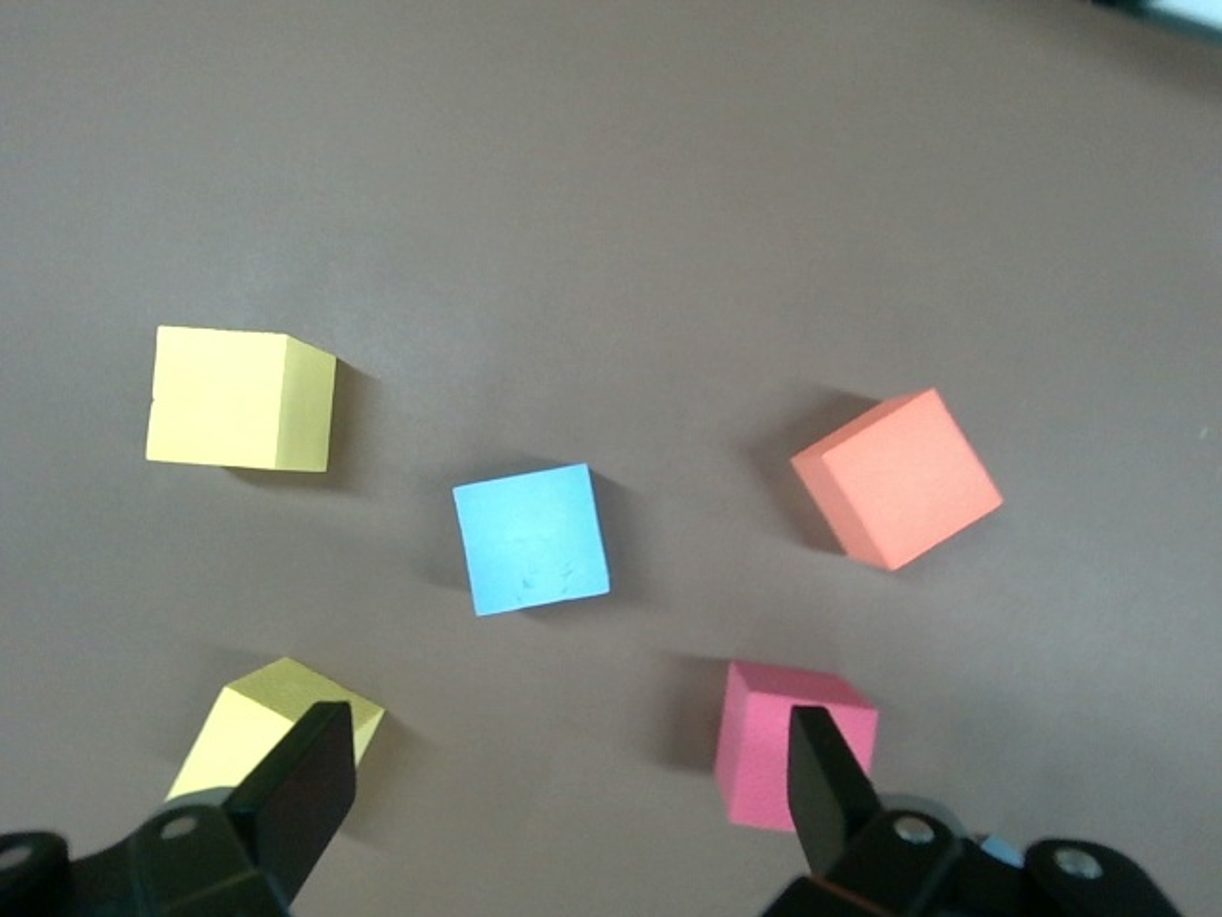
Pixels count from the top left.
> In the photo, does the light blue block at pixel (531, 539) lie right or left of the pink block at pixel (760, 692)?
left
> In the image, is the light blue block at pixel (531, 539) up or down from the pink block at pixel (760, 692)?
up
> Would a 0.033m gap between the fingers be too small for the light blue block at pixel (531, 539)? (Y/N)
Y
